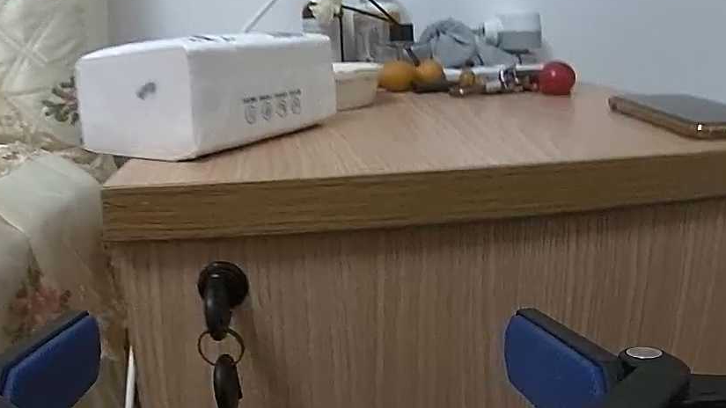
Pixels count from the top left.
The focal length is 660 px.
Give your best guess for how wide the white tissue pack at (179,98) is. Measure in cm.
Best guess: 5.6 cm.
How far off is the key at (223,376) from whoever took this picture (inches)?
It's about 10.6 in away.
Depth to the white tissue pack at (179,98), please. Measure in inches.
Estimated at 11.9 in.
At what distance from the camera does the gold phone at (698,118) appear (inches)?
Estimated at 12.4 in.
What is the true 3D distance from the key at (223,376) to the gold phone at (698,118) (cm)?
Around 27.9 cm.
